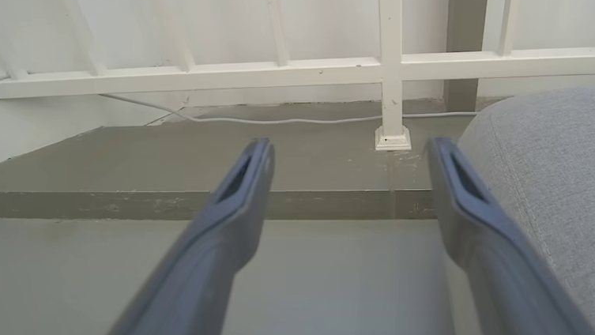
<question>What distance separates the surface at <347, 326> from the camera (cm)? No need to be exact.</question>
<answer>about 58 cm</answer>
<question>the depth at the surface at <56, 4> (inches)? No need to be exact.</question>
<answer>about 33 in</answer>
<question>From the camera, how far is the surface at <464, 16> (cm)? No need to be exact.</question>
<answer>about 75 cm</answer>
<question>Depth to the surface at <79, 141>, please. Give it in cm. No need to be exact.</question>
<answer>about 97 cm</answer>
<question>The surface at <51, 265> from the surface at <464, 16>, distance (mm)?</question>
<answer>about 934 mm</answer>
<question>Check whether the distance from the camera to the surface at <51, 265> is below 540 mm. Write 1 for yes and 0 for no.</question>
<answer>0</answer>
